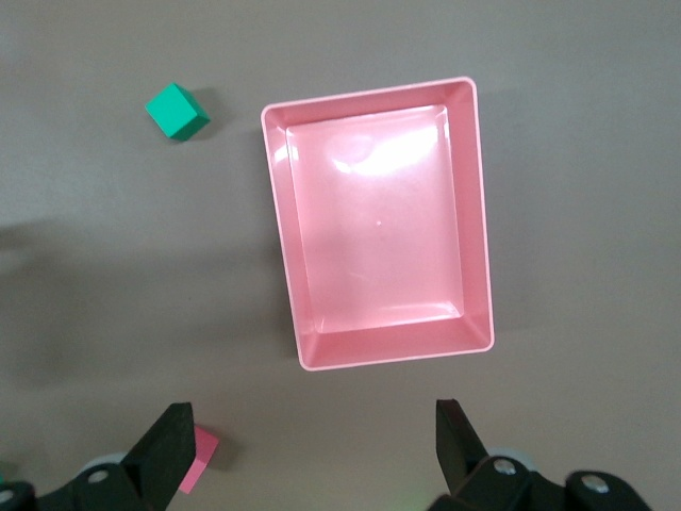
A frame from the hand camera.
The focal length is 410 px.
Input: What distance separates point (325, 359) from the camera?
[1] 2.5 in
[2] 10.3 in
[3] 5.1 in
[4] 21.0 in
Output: 4
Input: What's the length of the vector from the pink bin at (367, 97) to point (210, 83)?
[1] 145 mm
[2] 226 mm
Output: 2
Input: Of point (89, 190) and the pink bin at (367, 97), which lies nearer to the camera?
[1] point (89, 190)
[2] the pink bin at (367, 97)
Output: 2
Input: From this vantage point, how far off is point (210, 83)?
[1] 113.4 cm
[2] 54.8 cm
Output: 2
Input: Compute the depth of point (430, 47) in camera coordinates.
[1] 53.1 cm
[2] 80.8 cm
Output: 1
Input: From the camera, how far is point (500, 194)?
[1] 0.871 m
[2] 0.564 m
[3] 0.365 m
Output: 2
